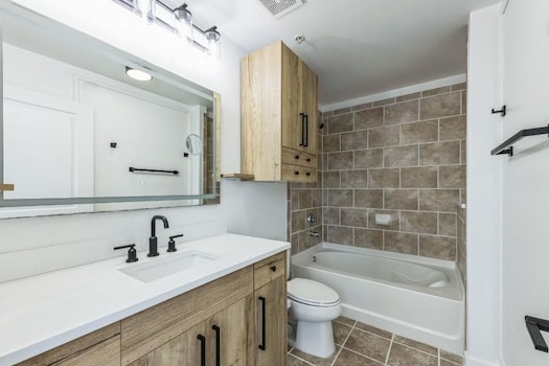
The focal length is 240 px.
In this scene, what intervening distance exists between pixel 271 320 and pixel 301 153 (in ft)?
4.06

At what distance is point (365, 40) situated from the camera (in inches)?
75.0

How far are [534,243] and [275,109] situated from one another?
1519 millimetres

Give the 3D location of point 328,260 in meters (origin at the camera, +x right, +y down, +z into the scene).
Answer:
(0.68, 0.99, 3.07)

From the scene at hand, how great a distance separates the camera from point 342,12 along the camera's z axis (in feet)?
5.20

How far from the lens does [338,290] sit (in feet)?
7.78

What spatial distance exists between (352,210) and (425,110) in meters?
1.39

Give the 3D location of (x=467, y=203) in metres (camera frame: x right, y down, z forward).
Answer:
(1.29, 0.14, 1.65)

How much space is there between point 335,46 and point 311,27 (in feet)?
1.09

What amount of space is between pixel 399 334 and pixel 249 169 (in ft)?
6.15

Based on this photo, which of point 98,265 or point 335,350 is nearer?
point 98,265

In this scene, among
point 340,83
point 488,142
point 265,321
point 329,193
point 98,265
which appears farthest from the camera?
point 329,193

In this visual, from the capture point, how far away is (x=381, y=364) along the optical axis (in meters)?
1.72

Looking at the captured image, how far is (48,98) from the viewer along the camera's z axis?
0.97 metres

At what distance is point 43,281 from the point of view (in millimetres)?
858

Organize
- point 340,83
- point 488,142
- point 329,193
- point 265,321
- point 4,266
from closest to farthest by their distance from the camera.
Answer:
point 4,266, point 265,321, point 488,142, point 340,83, point 329,193

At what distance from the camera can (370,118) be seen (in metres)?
3.02

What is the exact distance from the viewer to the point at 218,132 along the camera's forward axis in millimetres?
1716

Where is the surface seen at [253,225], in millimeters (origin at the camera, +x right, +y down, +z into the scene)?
(-188, 368, 2068)

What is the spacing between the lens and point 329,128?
332 centimetres

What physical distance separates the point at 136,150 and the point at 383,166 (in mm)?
2651

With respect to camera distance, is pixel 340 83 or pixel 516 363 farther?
pixel 340 83
